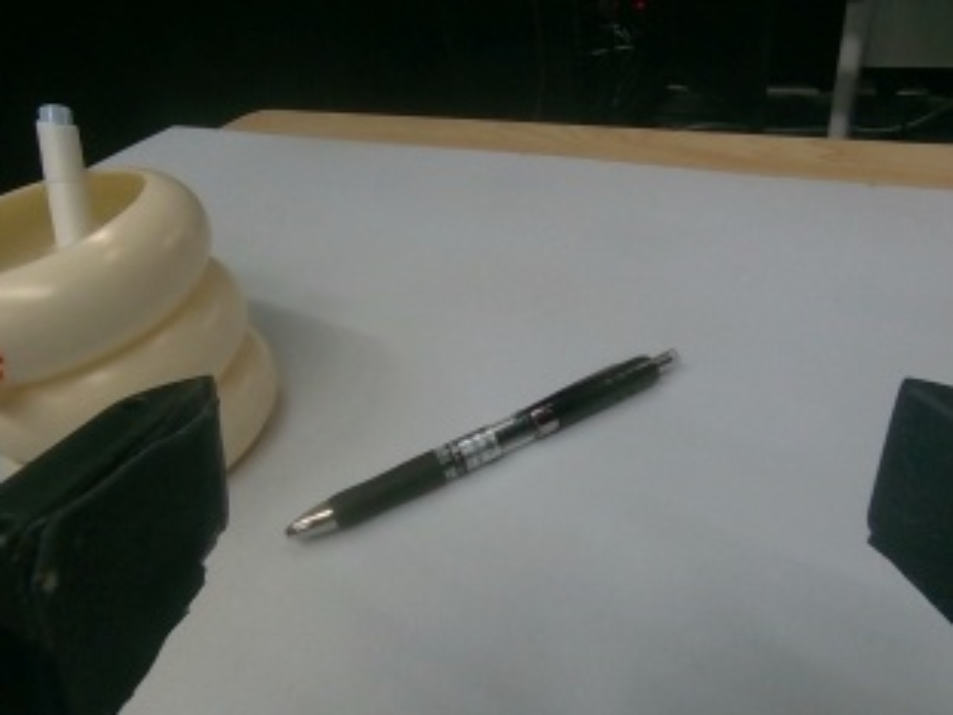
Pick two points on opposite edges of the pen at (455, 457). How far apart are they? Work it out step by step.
True span ≈ 14.9 cm
Opposite edges: (288, 536), (676, 355)
Apparent span = √((676 − 288)² + (536 − 355)²) = 428 px
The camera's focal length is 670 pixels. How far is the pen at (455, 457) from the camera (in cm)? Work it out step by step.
Depth = focal length × true span ÷ apparent span = 670 × 14.9 ÷ 428 = 23.3 cm
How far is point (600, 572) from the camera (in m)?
0.190
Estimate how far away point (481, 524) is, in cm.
21.1
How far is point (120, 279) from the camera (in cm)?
19.3
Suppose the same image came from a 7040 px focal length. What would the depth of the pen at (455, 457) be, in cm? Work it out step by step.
Depth = focal length × true span ÷ apparent span = 7040 × 14.9 ÷ 428 = 245.1 cm
